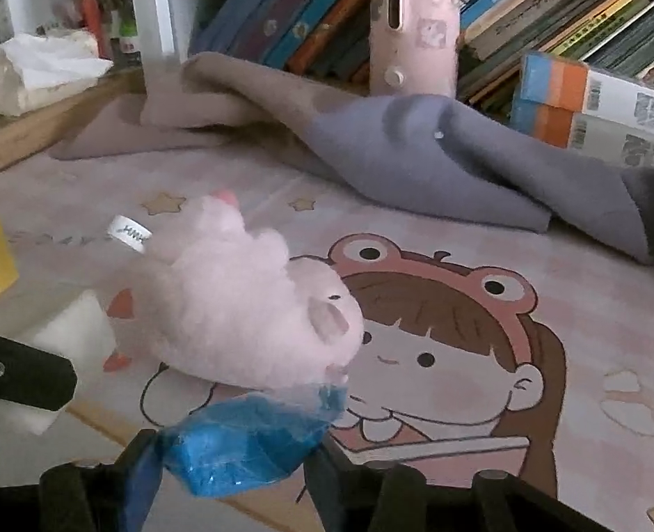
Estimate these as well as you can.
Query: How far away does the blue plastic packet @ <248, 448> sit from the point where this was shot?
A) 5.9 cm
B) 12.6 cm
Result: B
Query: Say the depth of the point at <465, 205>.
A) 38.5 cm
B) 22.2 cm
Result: A
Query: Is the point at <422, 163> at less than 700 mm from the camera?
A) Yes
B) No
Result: A
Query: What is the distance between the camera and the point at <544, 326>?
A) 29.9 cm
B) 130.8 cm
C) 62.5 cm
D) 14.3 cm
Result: A
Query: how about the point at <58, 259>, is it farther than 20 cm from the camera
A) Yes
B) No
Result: A
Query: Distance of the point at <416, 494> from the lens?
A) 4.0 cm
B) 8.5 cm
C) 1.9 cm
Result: B
